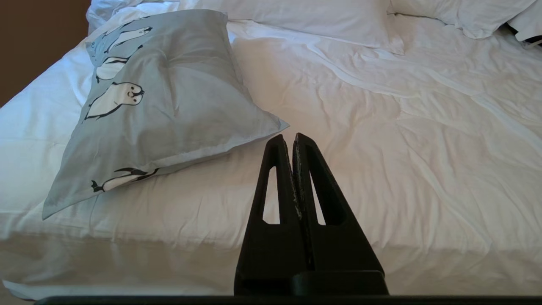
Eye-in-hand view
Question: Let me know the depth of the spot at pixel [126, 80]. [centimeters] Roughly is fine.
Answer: Roughly 45 centimeters.

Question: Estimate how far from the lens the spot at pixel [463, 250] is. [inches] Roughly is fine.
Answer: Roughly 18 inches.

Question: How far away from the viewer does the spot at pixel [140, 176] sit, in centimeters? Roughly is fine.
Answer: Roughly 43 centimeters.

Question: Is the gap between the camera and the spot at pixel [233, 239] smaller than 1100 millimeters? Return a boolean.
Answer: True

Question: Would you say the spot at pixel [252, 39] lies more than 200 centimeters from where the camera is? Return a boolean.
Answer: False

